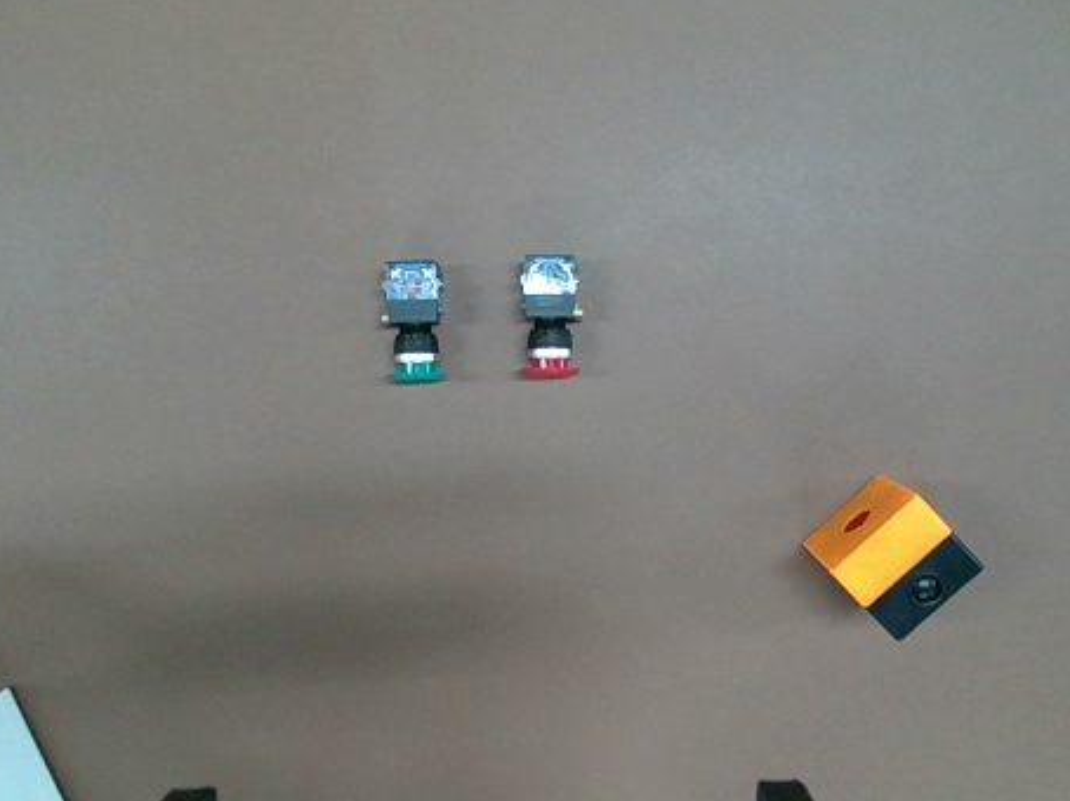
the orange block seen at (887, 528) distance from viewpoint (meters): 0.559
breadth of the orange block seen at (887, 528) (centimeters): 7.0
